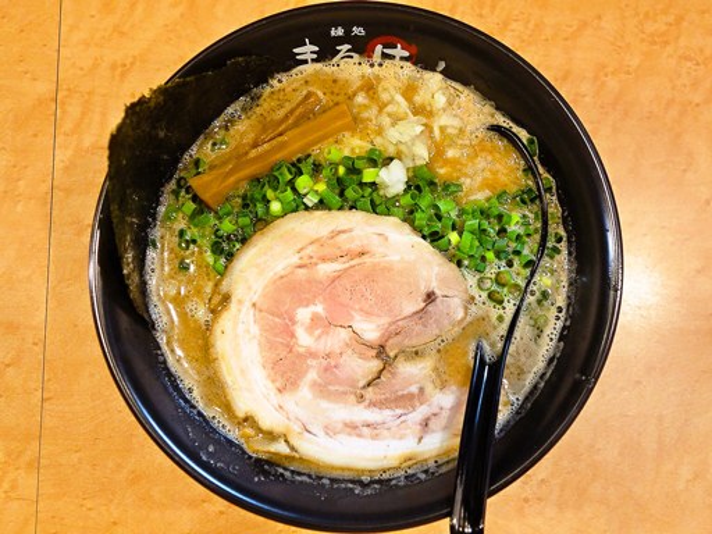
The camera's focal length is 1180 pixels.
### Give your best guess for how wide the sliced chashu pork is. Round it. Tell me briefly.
Maybe 10 cm.

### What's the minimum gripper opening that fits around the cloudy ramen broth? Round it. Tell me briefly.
I'd estimate 16 cm.

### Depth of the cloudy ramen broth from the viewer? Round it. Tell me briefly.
46 cm from the camera.

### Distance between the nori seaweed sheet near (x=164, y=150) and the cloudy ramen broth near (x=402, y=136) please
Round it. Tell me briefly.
It's about 9 cm.

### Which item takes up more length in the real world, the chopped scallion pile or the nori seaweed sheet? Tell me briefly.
I think the chopped scallion pile.

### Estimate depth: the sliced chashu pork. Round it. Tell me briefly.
Somewhere near 46 cm.

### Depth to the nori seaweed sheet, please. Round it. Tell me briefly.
Roughly 45 cm from the viewpoint.

